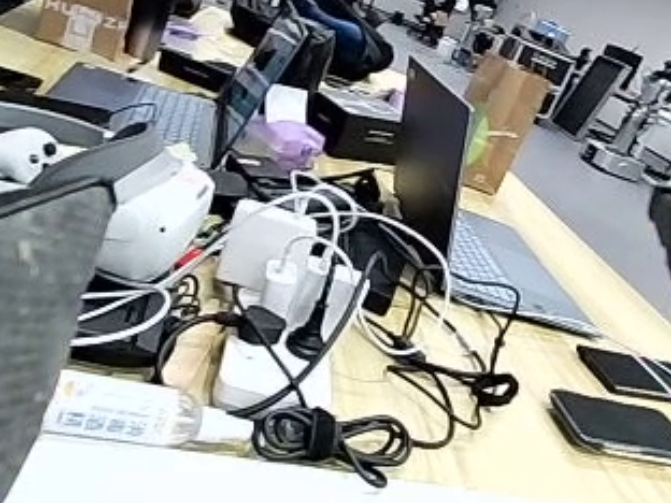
Question: How far is point (444, 117) from me, looking through this camera? Tell me briefly.
Answer: 0.839 metres.

Question: Point (497, 224) — depth? Tell me briefly.
Answer: Point (497, 224) sits about 1.160 metres away.

Question: How far into the scene is point (586, 368), counting from the camera? Tell me briefly.
Answer: The depth is 0.785 metres.

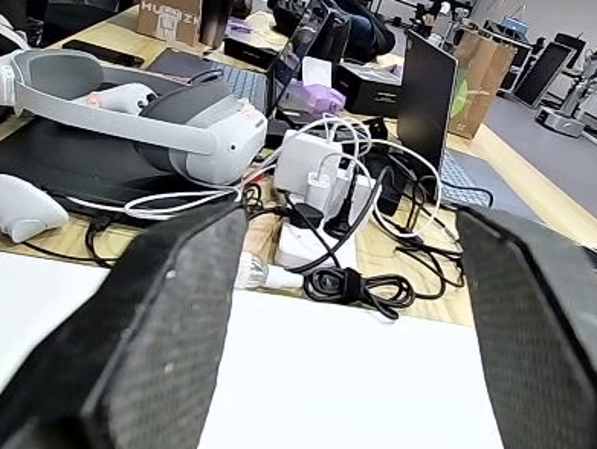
Question: How far is point (11, 63) from me, looking through this camera? Tell me briefly.
Answer: 0.535 metres.

Question: Point (164, 422) — depth? Tell me briefly.
Answer: Point (164, 422) sits about 0.068 metres away.

Question: How far into the scene is point (278, 165), counting from the camera? Tell me briefly.
Answer: The depth is 0.595 metres.

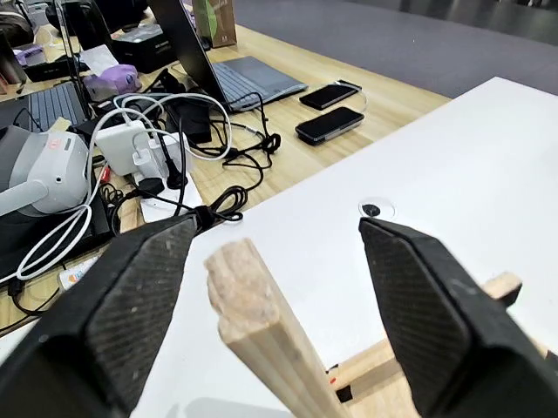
Question: How far is point (288, 204) from me, looking through this camera? Tell me briefly.
Answer: 0.446 metres.

Question: Point (159, 188) — depth? Tell me briefly.
Answer: Point (159, 188) sits about 0.432 metres away.

Question: How far into the scene is point (420, 357), counting from the camera? Tell me briefly.
Answer: The depth is 0.063 metres.

